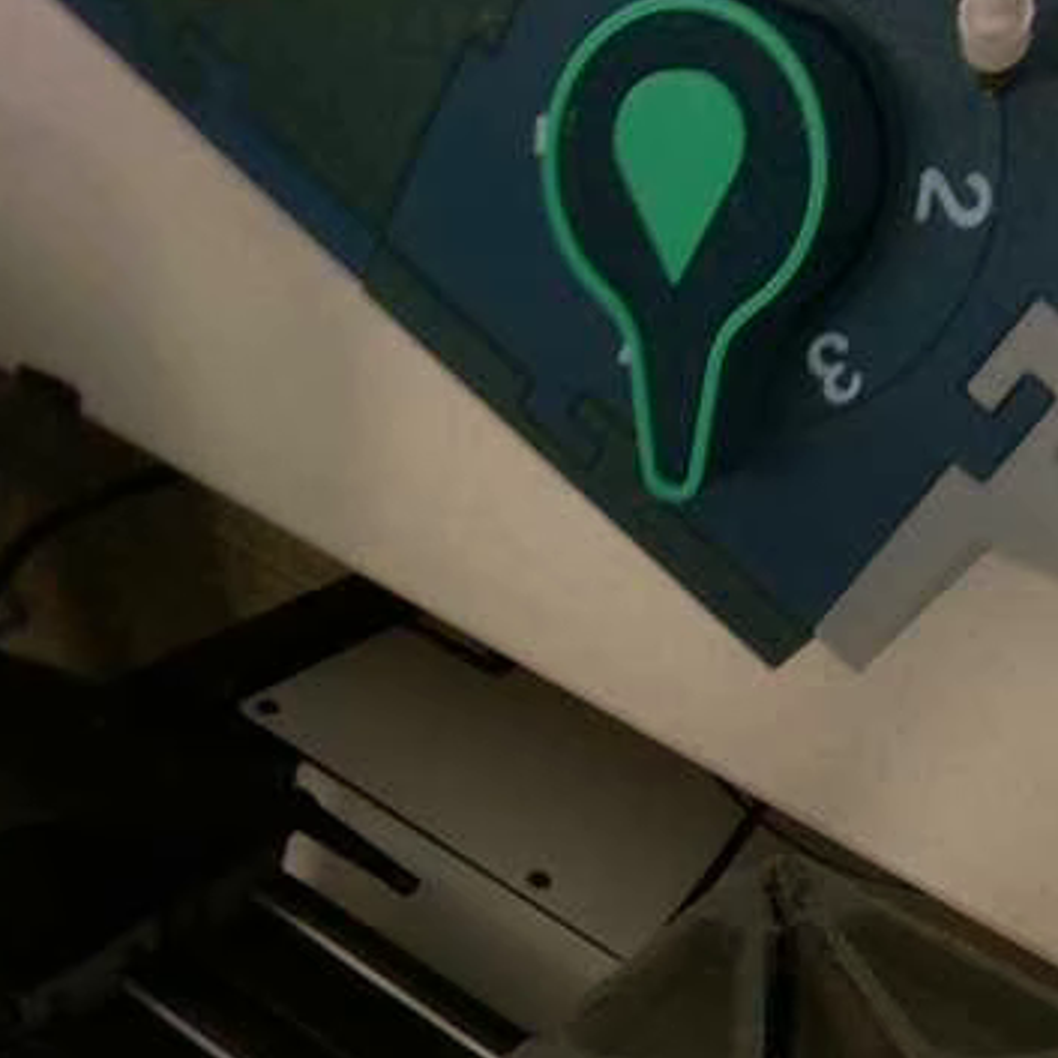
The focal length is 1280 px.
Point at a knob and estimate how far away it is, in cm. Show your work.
Pixel: (708, 115)
Opposite edges: (576, 281), (877, 170)
Apparent span = sqrt((877 - 576)**2 + (281 - 170)**2) = 321 px
Actual span ~ 4.2 cm
Distance = focal length * actual span / apparent span = 1280 * 4.2 / 321 = 16.7 cm
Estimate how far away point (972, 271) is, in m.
0.169
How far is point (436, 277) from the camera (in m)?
0.208
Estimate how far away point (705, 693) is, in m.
0.323
